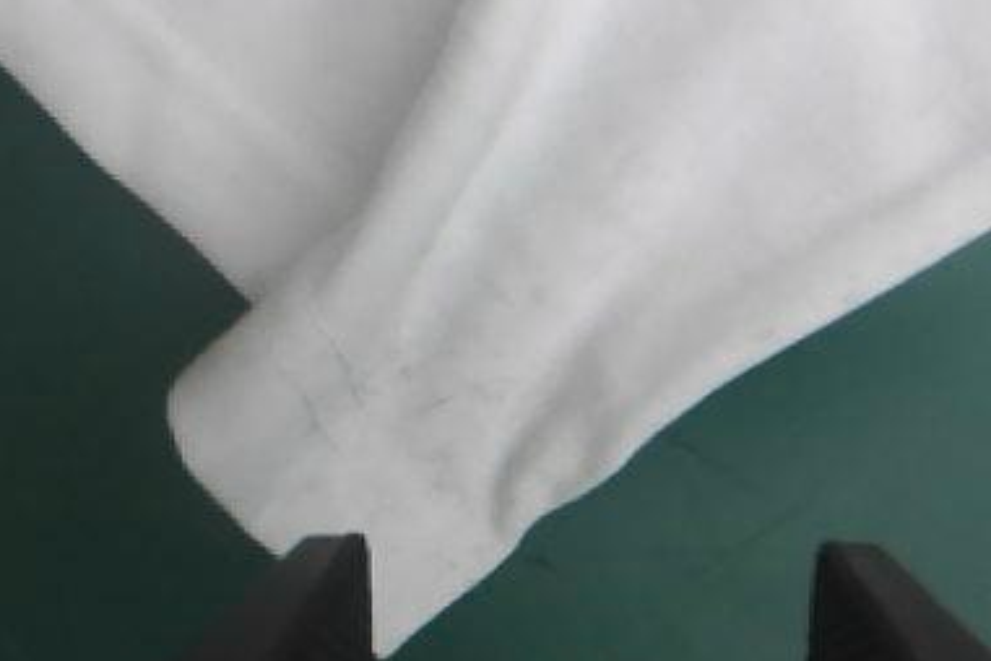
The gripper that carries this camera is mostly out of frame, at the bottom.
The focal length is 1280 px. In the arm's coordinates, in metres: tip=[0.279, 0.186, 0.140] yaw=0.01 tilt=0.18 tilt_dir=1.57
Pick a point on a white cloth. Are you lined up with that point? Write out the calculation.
White cloth: at (557, 66)
Going straight down, the gripper lands at: (582, 455)
Error right in the picture ≈ -0.004 m
Error up in the picture ≈ 0.052 m
Picture right, in the arm's axes = (cos(yaw), sin(yaw)) = (cos(0.01), sin(0.01)) = (1.000, 0.010)
Picture up, in the arm's axes = (-sin(yaw), cos(yaw)) = (-0.010, 1.000)
Move = error right · picture right + error up · picture up = -0.004 · (1.000, 0.010) + 0.052 · (-0.010, 1.000) = (-0.005, 0.052) m
Target = tip + move = (0.279, 0.186) + (-0.005, 0.052) = (0.274, 0.238) m
Distance to move = √((-0.005)² + 0.052²) = 0.052 m
Lined up (within 0.02 m)? 0.052 ≥ 0.02, so no
